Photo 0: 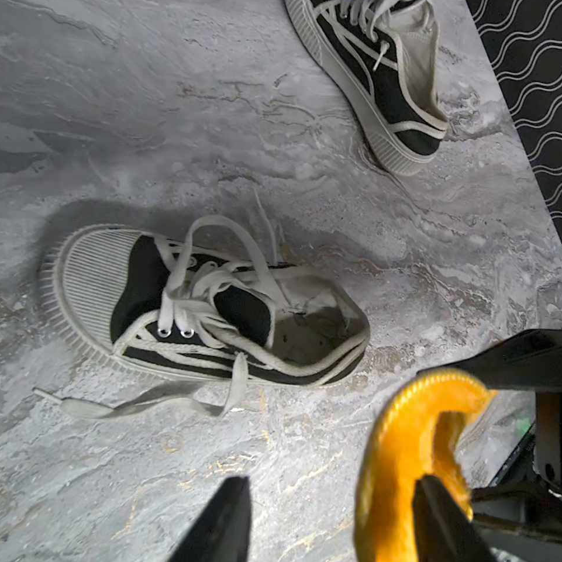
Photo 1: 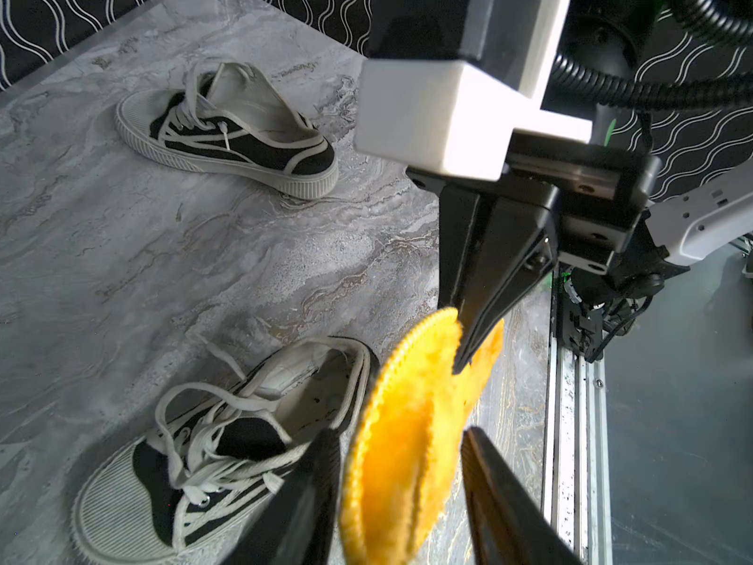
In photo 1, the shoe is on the left.
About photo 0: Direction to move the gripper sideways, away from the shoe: left.
